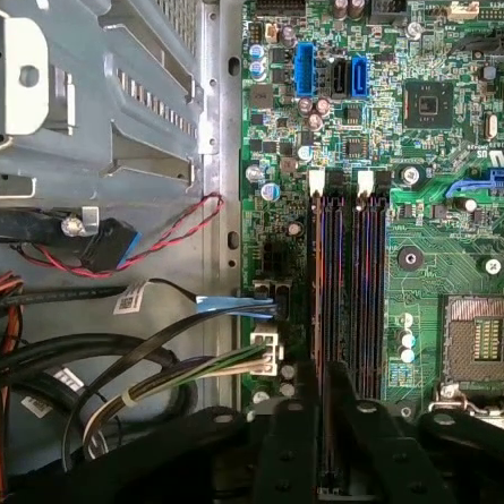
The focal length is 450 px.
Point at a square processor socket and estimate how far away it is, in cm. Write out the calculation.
Location: (488, 329)
Opposite edges: (489, 297), (489, 381)
Size in the image = 381 - 297 = 84 px
True size ≈ 4.1 cm
Depth = focal length · true size / size in the image = 450 · 4.1 / 84 = 22.0 cm
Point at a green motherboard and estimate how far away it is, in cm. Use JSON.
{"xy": [445, 240], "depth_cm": 21.2}
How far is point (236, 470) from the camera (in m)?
0.101
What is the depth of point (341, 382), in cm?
13.6
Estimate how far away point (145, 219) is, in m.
0.220
